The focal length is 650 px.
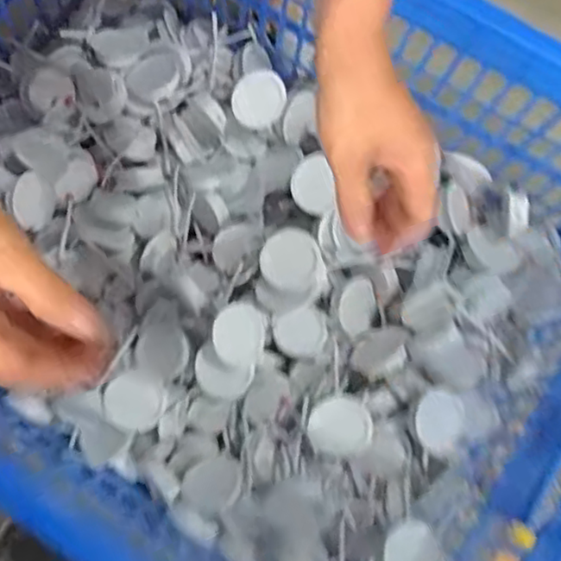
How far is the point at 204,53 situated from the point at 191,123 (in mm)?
95

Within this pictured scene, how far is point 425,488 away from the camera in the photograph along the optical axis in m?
0.794

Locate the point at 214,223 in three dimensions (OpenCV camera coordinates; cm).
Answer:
(-9.5, -7.8, 89.5)

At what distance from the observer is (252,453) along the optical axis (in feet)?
2.604

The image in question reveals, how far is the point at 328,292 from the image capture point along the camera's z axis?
2.735 ft

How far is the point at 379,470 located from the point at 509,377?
18.7 cm

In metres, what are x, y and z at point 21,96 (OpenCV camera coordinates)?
(-0.333, -0.235, 0.796)

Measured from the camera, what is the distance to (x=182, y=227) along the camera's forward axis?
2.814ft

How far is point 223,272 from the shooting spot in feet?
2.836

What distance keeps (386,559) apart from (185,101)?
602mm

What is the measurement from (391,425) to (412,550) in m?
0.141

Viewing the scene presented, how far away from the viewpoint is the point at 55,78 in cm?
79.7

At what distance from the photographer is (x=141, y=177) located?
2.800 ft

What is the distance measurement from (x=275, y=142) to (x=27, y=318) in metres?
0.574

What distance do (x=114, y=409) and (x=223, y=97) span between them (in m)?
0.429

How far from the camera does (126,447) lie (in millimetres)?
779

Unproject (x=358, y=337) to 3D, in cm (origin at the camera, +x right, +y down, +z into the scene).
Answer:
(9.2, 7.0, 82.4)

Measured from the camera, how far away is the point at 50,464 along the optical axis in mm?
661
